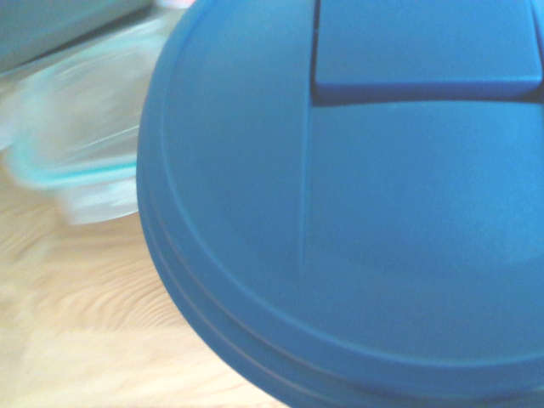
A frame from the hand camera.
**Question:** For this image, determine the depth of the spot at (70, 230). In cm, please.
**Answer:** 38.9

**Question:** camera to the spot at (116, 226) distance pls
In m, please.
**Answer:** 0.388

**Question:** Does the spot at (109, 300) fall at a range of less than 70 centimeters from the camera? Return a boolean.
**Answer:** True

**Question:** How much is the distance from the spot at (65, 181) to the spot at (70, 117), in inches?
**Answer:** 2.3

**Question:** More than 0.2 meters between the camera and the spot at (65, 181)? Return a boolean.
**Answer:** True

